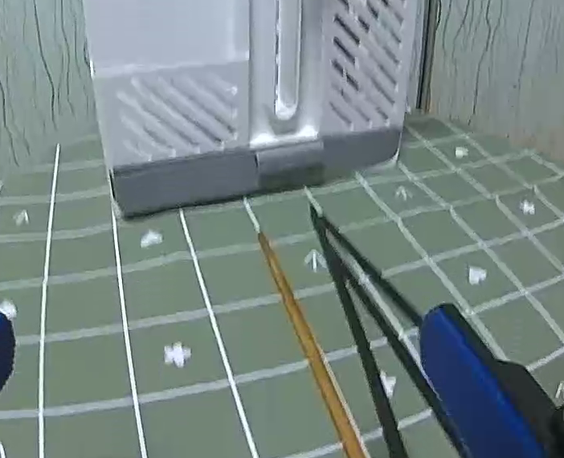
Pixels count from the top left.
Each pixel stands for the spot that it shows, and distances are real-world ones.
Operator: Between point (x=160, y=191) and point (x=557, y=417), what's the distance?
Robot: Best guess: 30.2 cm.
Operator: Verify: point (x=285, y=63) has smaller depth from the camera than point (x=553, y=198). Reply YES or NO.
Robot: YES
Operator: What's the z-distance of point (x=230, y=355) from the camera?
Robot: About 25.4 cm.
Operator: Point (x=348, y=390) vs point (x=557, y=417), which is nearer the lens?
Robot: Point (x=557, y=417) is in front.
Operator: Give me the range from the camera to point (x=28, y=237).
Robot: 31.9 cm, roughly.
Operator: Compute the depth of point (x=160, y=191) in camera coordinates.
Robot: Maybe 33.7 cm.
